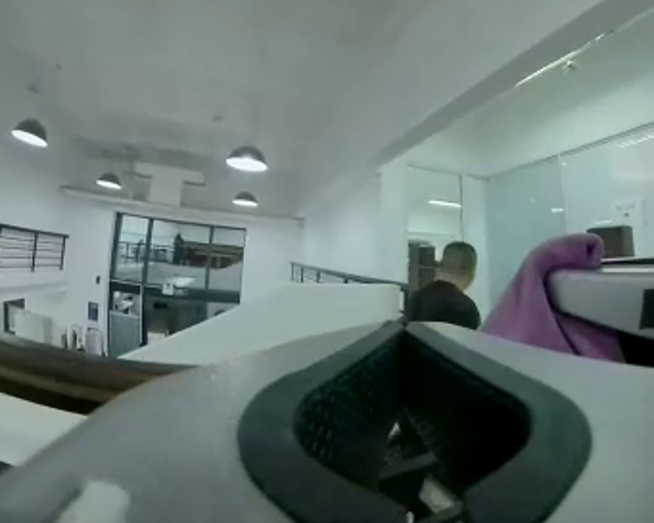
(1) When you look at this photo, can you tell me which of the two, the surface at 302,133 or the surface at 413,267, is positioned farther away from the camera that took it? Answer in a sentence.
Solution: Measured from the camera, the farther of the surface at 302,133 and the surface at 413,267 is the surface at 302,133.
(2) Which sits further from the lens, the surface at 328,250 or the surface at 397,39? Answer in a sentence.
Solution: Seen from the camera, of the surface at 397,39 and the surface at 328,250 the further one is the surface at 328,250.
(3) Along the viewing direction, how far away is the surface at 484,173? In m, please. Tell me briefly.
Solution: The depth of the surface at 484,173 is 3.45 m.
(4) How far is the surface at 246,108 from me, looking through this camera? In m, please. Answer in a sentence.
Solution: Along the camera's viewing axis, the surface at 246,108 is 4.29 m out.
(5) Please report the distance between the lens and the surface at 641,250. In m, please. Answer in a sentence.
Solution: The surface at 641,250 lies at roughly 1.65 m from the camera.
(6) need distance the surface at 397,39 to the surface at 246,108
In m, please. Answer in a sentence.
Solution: A string stretched from the surface at 397,39 to the surface at 246,108 would measure 2.98 m.
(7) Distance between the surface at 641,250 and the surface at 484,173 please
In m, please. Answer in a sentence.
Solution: The 3D distance between the surface at 641,250 and the surface at 484,173 comes to 2.25 m.
